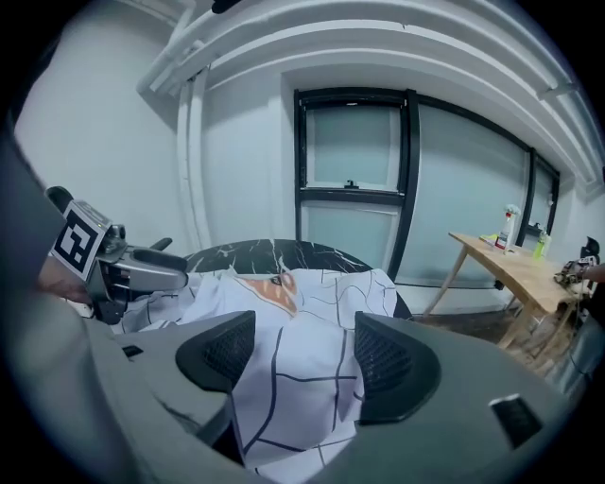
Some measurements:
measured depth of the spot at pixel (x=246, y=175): 95 cm.
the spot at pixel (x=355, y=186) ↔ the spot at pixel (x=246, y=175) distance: 85 cm.
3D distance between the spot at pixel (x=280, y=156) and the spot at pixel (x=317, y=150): 41 cm.
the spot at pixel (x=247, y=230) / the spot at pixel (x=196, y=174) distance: 59 cm.
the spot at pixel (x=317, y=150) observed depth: 106 cm.
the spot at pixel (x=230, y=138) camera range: 87 cm.
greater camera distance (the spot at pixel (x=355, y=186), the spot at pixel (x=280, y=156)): The spot at pixel (x=355, y=186).
